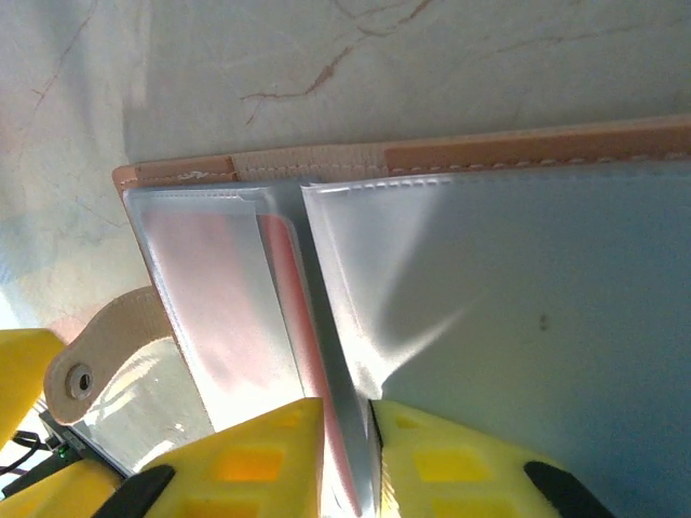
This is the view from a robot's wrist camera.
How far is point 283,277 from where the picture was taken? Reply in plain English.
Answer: Maybe 8.5 cm.
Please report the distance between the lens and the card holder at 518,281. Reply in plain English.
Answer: Depth: 6.1 cm.
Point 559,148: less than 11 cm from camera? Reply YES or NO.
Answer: YES
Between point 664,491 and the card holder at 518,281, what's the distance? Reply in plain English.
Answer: About 3.9 cm, straight-line.
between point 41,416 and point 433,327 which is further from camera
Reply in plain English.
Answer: Probably point 41,416.
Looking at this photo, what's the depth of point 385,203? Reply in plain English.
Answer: About 6.7 cm.
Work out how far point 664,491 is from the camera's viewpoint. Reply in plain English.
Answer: Maybe 6.3 cm.
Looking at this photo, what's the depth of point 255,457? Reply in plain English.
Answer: Close to 7.1 cm.
